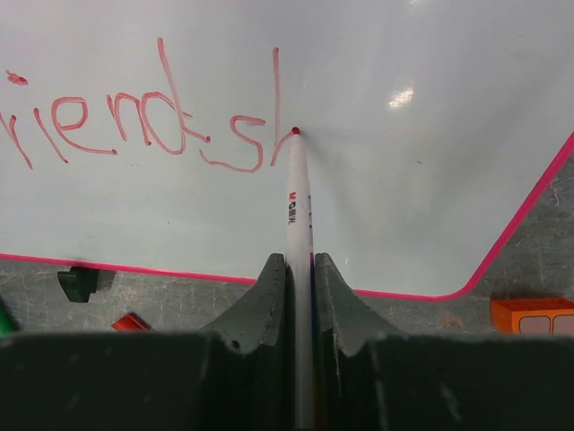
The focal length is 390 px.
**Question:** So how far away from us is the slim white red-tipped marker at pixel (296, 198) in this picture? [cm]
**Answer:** Depth: 15.3 centimeters.

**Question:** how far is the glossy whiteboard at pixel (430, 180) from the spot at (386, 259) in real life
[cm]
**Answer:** approx 6.7 centimeters

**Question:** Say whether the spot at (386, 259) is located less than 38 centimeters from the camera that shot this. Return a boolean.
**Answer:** True

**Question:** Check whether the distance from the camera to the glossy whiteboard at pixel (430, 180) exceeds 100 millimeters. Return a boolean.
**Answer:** True

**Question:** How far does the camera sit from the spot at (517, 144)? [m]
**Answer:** About 0.164 meters from the camera.

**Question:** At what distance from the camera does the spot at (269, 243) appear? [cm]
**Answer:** 23.2 centimeters.

